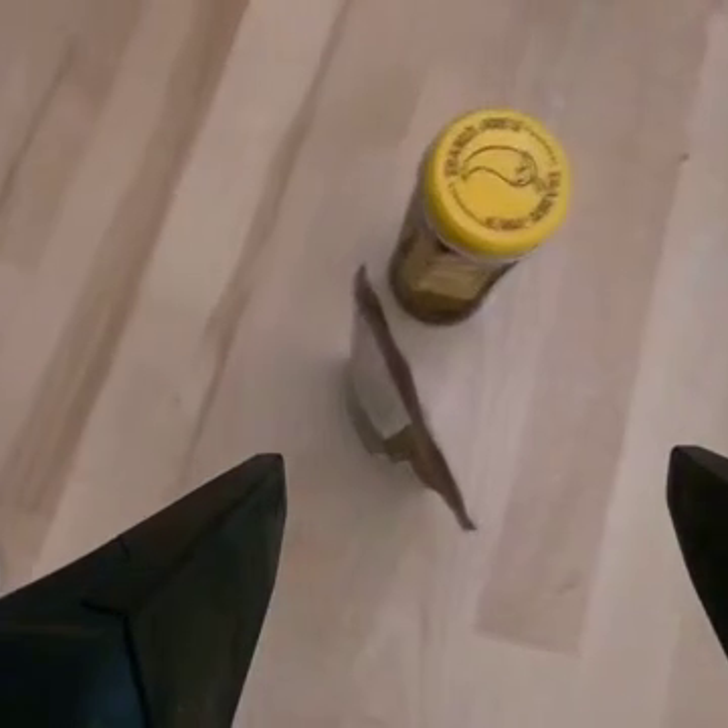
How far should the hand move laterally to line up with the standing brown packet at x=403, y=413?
12 mm left
